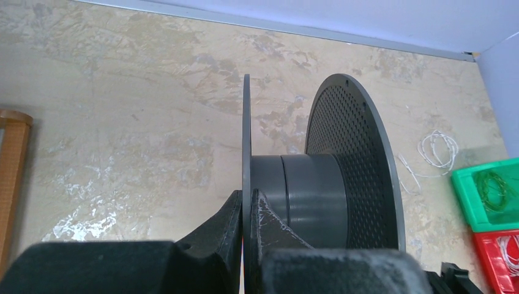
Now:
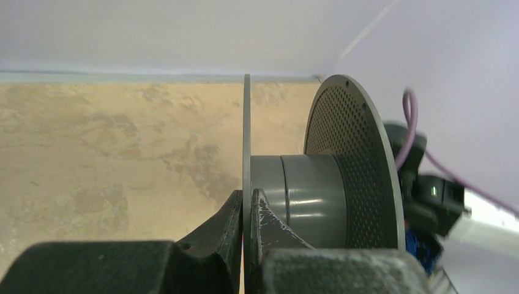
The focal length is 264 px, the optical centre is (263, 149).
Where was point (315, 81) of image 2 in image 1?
[467, 59]
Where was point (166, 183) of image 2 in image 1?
[257, 148]
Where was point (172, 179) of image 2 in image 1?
[265, 145]
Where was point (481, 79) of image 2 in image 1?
out of view
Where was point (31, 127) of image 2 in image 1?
[142, 58]
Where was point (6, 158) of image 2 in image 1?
[117, 86]
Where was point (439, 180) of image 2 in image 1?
moved
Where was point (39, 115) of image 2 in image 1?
[151, 47]
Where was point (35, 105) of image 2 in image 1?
[150, 36]
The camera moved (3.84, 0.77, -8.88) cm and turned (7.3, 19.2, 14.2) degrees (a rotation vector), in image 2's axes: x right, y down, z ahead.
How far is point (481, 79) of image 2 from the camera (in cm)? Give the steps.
In image 1: out of view, so can't triangulate
Depth: about 62.9 cm
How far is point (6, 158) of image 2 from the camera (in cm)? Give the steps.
In image 1: (117, 86)
Lens distortion: small
With the camera's turn undone = (117, 86) rotated by (-7.3, -19.2, -14.2) degrees = (-38, 168)
Parallax in x = -38 - 6 = -44 px
Pixels from centre = -38 - 263 = -301 px
Depth = (focal length * move right - pixels from centre * move ahead) / parallax = (264 * 3.84 - (-301) * (-8.88)) / (-44) = (1013.76 - 2672.88) / (-44) = -1659.12 / (-44) = 37.7 cm
